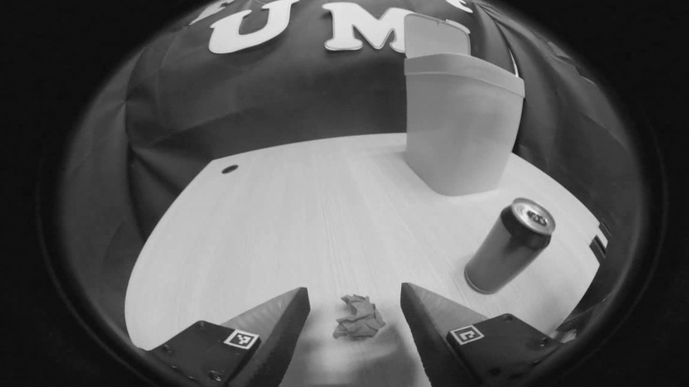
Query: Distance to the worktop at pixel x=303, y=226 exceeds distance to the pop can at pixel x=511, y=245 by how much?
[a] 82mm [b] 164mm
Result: [b] 164mm
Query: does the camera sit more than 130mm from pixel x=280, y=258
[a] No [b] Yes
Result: [b] Yes
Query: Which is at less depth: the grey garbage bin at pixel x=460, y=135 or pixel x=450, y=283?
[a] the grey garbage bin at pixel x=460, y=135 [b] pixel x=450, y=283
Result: [b] pixel x=450, y=283
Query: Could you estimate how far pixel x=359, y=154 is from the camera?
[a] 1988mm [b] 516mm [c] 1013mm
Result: [b] 516mm
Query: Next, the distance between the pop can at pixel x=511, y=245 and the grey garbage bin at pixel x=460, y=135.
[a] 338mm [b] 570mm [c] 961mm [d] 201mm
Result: [d] 201mm
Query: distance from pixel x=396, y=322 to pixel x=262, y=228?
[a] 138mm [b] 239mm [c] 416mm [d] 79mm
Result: [b] 239mm
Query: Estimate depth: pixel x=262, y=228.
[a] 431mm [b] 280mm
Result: [b] 280mm
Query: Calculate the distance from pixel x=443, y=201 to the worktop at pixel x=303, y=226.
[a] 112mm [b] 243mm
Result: [b] 243mm
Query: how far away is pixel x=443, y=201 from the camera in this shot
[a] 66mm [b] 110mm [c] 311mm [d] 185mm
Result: [c] 311mm
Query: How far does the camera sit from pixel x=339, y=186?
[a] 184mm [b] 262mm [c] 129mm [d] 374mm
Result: [d] 374mm
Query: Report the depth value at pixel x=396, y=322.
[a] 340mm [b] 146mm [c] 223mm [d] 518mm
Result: [b] 146mm
